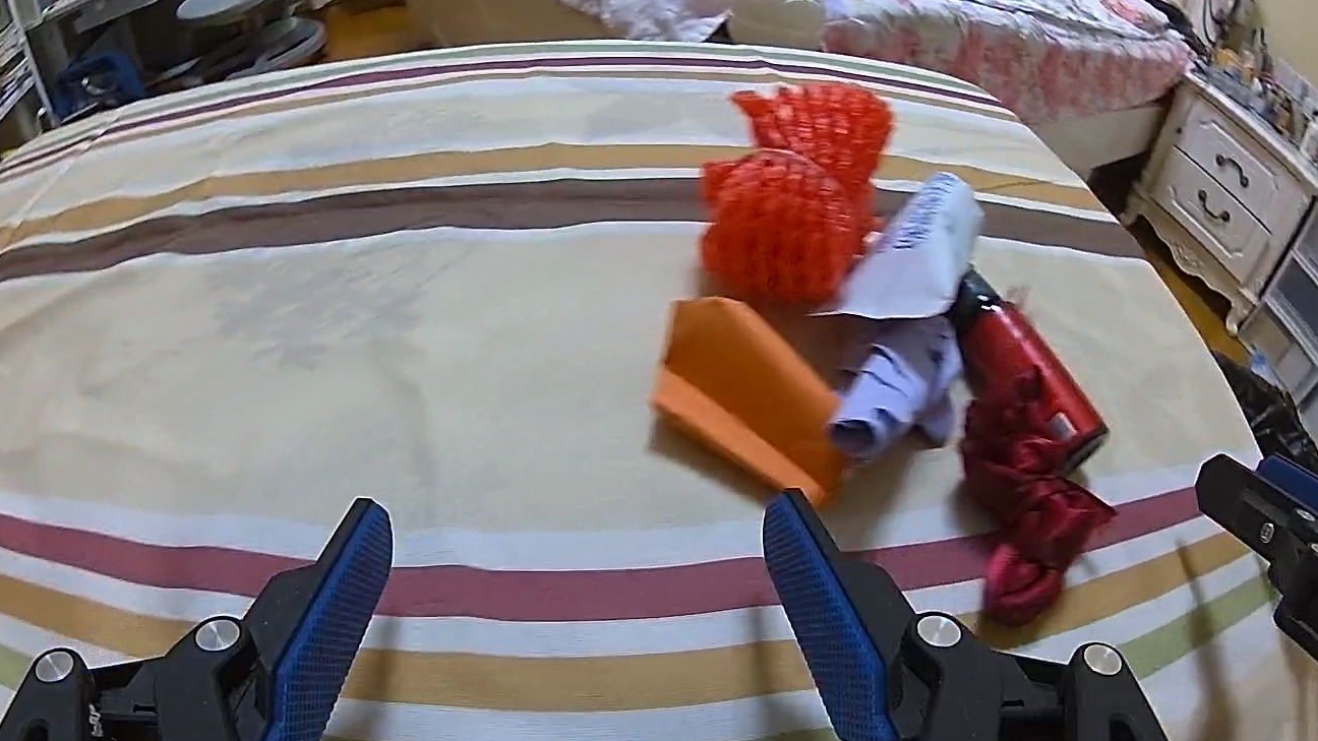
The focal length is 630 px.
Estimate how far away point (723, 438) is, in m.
0.143
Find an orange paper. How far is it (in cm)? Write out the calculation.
Position in the image: (733, 383)
Endpoints: (719, 453), (787, 343)
Apparent size = sqrt((787 - 719)**2 + (453 - 343)**2) = 129 px
Physical size ~ 3.1 cm
Depth = focal length * physical size / apparent size = 630 * 3.1 / 129 = 15.1 cm
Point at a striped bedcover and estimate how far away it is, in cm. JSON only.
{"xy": [208, 319], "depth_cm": 18.5}
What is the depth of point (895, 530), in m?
0.132
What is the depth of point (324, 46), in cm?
197.2
